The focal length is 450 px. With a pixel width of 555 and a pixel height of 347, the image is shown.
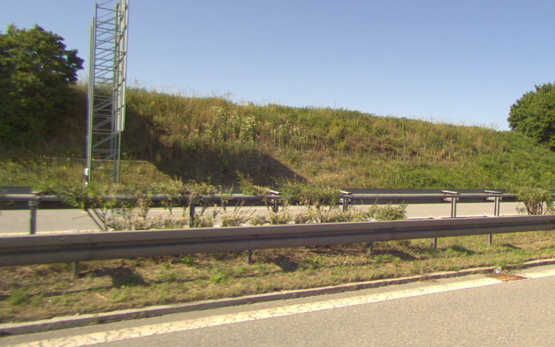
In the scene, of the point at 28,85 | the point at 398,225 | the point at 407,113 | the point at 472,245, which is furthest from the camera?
the point at 407,113

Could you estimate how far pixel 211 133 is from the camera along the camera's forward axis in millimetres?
25568

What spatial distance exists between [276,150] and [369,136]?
764 centimetres

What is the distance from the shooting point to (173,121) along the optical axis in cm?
2507

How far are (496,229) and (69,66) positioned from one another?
67.7 ft

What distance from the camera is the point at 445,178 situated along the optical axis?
28484 mm

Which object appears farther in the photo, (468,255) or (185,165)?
(185,165)

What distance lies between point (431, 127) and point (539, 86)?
626 inches

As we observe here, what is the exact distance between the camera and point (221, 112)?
89.1ft

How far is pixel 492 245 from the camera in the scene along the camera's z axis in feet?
25.7

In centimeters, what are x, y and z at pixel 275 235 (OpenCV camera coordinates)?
(-1, 78, 596)

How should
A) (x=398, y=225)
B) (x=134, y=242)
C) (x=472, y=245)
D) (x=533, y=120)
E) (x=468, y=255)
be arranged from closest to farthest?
(x=134, y=242), (x=398, y=225), (x=468, y=255), (x=472, y=245), (x=533, y=120)

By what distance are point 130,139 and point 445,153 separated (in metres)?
21.2

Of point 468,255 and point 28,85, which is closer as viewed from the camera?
point 468,255

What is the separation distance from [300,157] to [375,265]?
20.2 m

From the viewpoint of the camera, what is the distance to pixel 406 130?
1278 inches

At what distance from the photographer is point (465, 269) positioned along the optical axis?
21.6 ft

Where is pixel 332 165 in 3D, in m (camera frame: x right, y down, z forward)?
(3.35, -0.44, 26.67)

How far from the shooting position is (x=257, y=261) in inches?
244

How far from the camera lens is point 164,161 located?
75.3 ft

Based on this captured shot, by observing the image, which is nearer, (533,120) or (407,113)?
(407,113)

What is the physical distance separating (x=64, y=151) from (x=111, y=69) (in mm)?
4135

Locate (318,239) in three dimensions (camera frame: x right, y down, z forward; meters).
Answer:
(0.58, 0.87, 6.16)
